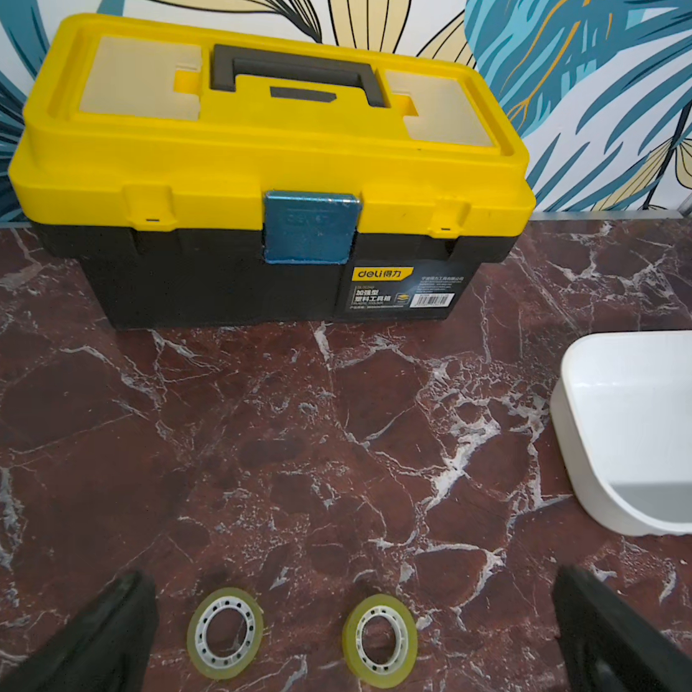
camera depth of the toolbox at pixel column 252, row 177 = 27.0 cm
